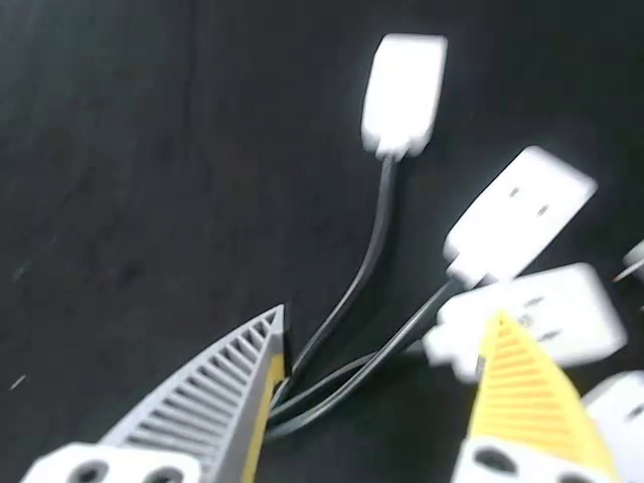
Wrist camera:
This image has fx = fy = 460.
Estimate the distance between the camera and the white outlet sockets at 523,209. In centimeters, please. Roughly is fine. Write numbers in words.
Seventeen centimetres

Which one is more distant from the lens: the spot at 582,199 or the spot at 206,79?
The spot at 206,79

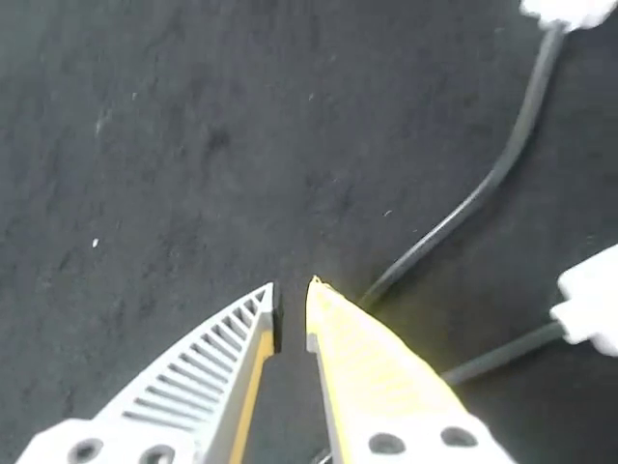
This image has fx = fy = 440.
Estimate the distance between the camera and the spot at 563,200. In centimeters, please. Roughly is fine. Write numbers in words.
Fifteen centimetres

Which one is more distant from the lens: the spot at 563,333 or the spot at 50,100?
The spot at 50,100

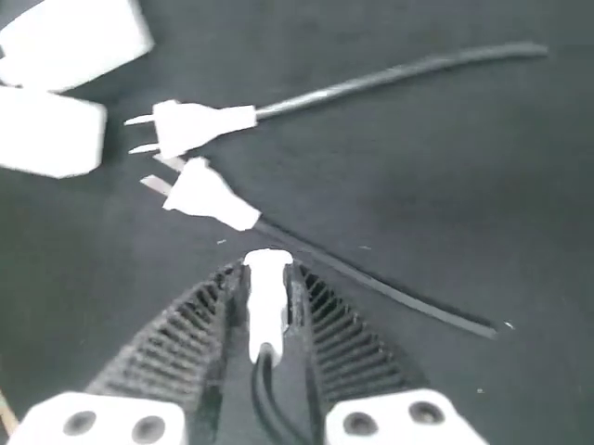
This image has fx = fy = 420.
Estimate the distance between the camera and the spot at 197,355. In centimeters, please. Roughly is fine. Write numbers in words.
Nine centimetres

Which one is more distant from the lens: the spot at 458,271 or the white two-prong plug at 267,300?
The spot at 458,271

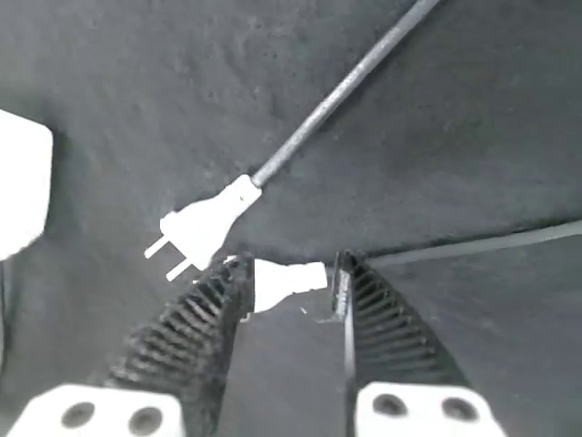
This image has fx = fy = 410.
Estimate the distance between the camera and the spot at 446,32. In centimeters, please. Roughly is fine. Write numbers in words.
Thirteen centimetres

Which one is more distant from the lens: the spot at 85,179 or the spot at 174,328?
The spot at 85,179

